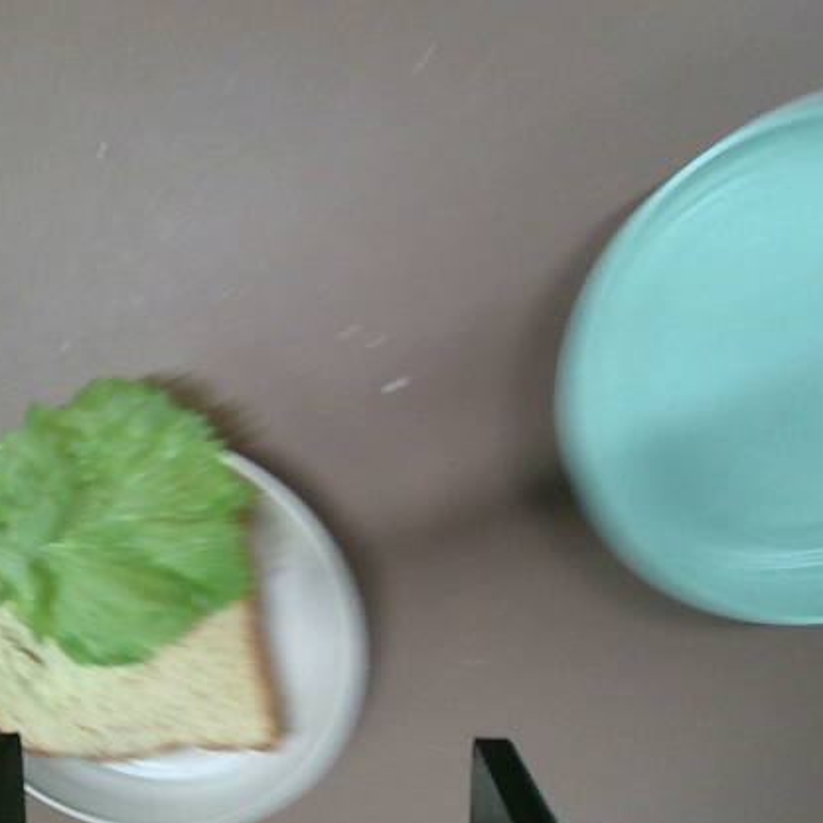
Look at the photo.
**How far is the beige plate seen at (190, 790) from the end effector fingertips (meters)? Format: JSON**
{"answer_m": 0.231}

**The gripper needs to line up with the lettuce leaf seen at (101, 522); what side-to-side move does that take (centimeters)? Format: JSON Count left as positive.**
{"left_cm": 7.3}

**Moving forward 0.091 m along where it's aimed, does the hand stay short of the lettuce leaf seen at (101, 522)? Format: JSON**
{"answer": true}

